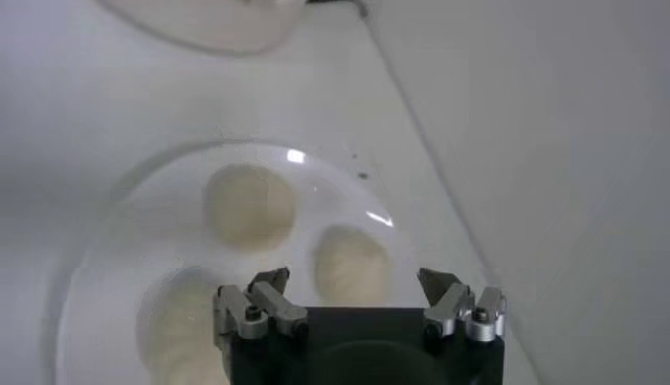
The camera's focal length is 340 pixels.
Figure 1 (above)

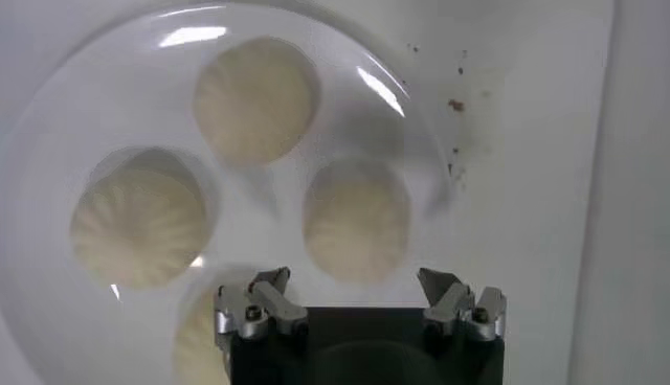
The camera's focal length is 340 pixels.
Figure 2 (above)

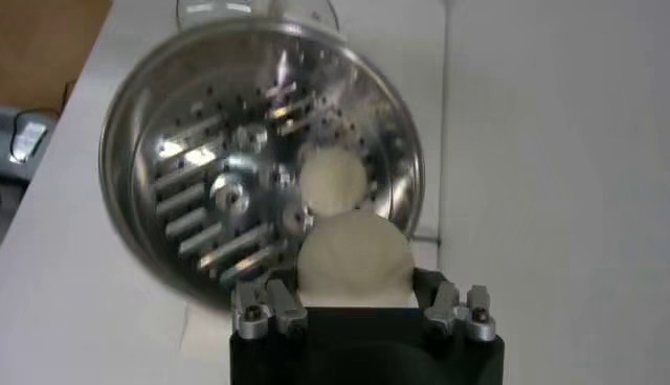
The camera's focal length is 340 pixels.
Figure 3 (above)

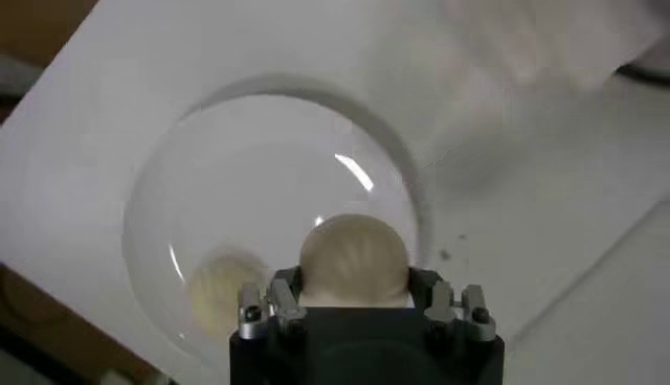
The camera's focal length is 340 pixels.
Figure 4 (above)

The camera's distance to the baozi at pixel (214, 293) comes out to 40.0 cm.
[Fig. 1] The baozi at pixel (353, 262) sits 35.6 cm from the camera.
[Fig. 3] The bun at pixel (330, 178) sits 35.0 cm from the camera.
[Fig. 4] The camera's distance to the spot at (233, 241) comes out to 39.5 cm.
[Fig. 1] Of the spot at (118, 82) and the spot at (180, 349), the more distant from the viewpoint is the spot at (118, 82).
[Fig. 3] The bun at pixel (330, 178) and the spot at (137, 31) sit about 44.9 cm from each other.
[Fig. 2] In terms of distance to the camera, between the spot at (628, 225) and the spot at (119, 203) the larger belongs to the spot at (628, 225).
